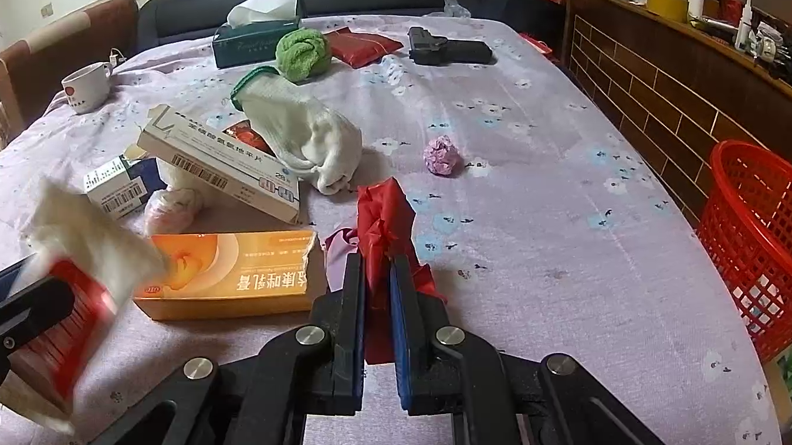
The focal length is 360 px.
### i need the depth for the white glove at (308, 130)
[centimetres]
about 24cm

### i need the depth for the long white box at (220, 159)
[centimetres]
about 21cm

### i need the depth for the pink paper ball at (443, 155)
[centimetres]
about 25cm

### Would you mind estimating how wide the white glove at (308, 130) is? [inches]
about 2in

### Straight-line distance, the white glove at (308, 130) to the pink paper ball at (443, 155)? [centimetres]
about 10cm

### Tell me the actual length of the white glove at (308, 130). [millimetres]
about 100mm

